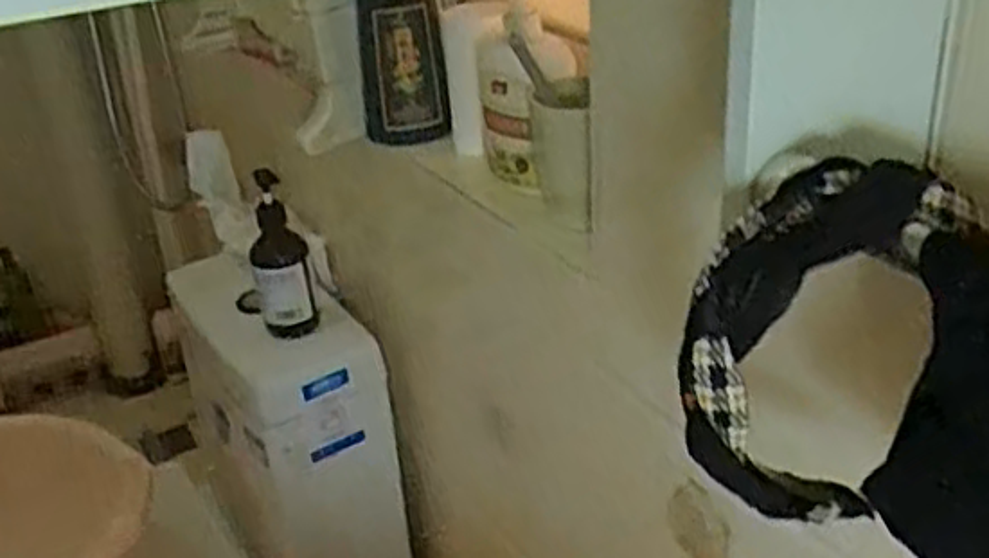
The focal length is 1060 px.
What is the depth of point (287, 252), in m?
1.079
